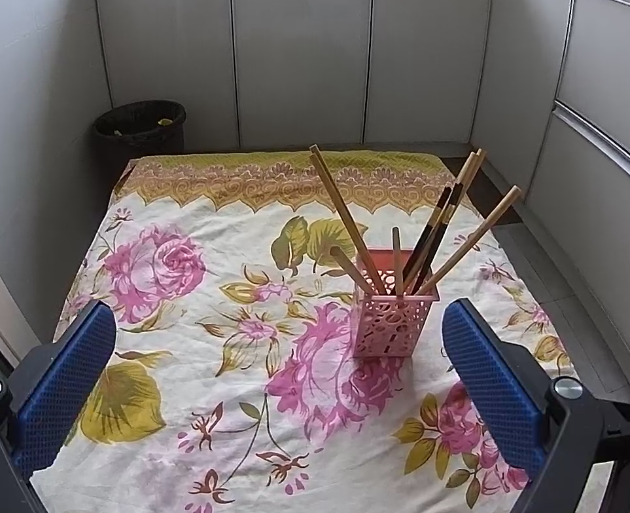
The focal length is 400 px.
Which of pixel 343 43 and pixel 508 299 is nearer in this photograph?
pixel 508 299

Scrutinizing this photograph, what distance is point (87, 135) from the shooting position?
90.9cm

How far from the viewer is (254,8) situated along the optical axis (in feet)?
3.107

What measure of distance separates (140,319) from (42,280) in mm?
424

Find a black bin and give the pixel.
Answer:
[141,132]

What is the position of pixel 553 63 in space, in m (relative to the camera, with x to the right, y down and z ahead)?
(0.622, -0.454, 0.809)

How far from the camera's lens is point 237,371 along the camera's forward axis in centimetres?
41.7

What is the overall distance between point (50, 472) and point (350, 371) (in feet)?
1.085

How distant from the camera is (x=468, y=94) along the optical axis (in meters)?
1.210

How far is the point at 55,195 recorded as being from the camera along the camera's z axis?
75.5 centimetres

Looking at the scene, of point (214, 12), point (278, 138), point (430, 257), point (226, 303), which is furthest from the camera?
point (278, 138)

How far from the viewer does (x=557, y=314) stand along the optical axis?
0.872m

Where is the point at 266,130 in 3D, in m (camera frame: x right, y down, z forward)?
(-0.149, -0.390, 1.210)

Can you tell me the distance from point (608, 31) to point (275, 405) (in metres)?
0.929

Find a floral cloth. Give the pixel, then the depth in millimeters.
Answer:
(216,420), 371 millimeters

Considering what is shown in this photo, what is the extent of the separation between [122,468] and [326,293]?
31.5cm

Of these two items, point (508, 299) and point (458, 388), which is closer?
point (458, 388)

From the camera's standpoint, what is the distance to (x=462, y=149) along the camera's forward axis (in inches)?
53.63

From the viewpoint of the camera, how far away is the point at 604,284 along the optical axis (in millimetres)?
759

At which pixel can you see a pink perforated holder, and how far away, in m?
(390, 322), 0.400 m
